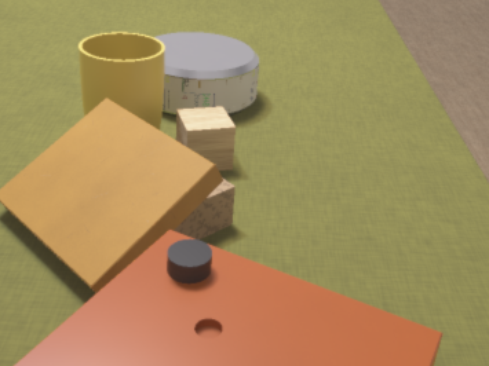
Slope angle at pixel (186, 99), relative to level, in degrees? 90
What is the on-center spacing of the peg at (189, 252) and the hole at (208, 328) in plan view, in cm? 3.0
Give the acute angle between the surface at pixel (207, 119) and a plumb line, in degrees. 90
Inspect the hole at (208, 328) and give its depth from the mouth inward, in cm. 0.3
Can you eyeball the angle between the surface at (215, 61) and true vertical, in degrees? 90
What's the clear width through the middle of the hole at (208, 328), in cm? 0.9
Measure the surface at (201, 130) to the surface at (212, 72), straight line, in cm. 7.1
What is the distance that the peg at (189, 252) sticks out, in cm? 0.8
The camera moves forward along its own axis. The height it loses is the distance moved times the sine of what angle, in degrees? 31
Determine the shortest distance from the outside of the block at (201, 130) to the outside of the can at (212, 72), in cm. 3.5
